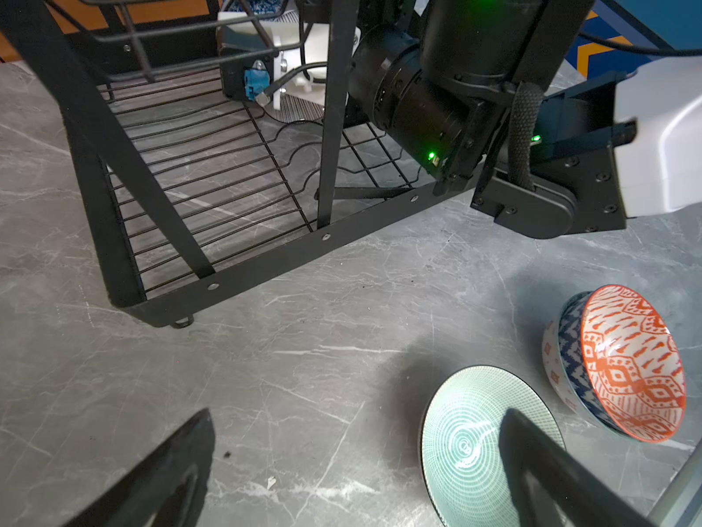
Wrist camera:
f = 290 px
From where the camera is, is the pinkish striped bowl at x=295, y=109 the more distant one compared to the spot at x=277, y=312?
yes
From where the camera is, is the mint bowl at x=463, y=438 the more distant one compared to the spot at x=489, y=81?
yes
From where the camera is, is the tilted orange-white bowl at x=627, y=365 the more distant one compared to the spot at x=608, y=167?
yes
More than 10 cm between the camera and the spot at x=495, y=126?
yes
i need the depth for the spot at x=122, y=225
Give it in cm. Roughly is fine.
27 cm
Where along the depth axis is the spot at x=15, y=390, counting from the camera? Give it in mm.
233 mm
